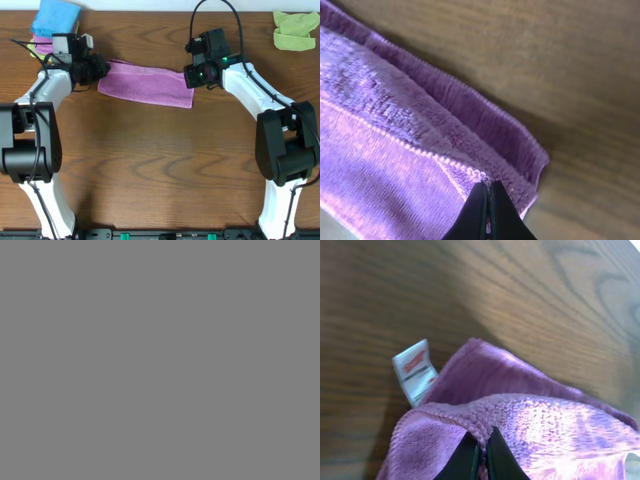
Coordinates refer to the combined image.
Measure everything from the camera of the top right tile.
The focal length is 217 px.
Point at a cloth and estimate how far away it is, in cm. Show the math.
Location: (361, 127)
Edge pixels: (342, 224), (436, 68)
Size in pixels = √((436 - 342)² + (224 - 68)²) = 182 px
True size ≈ 13.8 cm
Distance = focal length · true size / size in pixels = 217 · 13.8 / 182 = 16.5 cm
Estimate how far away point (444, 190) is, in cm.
14.5
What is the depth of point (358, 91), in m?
0.14
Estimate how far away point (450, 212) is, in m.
0.15
